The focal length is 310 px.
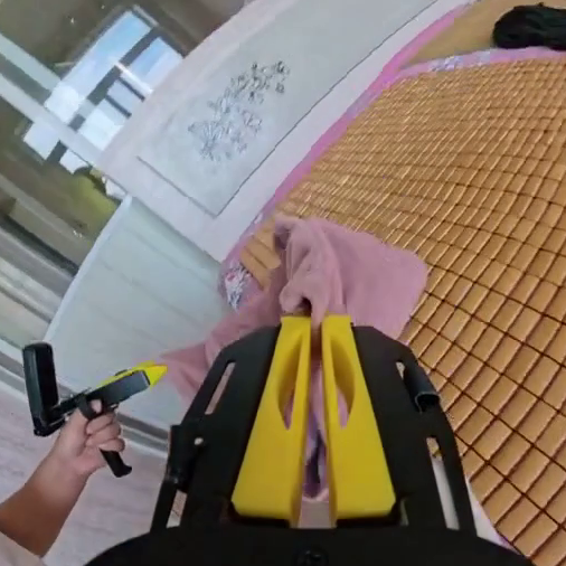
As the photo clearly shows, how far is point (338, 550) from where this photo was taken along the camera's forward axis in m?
0.040

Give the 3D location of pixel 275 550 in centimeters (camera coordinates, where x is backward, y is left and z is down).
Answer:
(-4.1, 0.2, 4.5)

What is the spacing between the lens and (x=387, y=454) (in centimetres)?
6.2

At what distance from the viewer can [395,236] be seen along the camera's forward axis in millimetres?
444

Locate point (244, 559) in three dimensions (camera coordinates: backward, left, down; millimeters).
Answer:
(-40, 8, 46)

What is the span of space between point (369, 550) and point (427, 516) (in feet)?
0.054

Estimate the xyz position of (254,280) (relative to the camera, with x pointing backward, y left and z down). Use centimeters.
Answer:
(-68.6, 6.3, -0.7)

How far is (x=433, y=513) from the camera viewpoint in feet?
0.156

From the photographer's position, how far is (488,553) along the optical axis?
0.112ft

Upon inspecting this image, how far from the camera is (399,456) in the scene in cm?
6.1

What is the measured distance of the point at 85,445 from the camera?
0.322 m

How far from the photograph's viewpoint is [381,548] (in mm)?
39

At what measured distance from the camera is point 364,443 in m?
0.065
